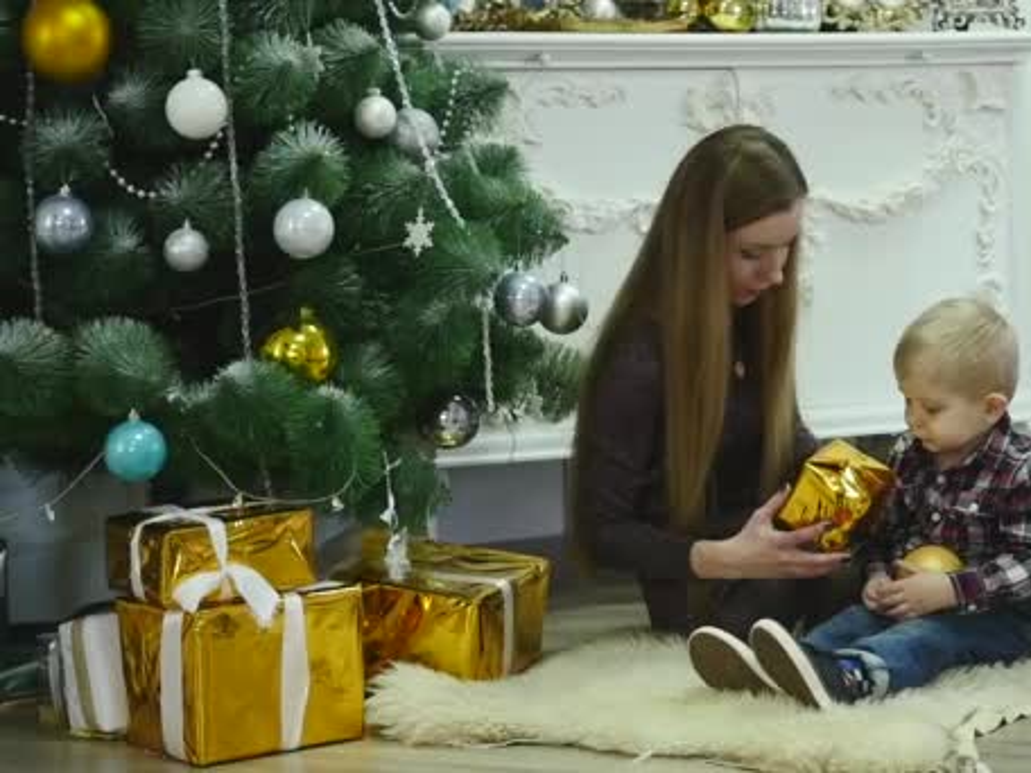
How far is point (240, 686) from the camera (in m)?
2.723
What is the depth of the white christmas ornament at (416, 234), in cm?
298.8
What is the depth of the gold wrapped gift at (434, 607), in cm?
298.0
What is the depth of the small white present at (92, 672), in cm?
286.1
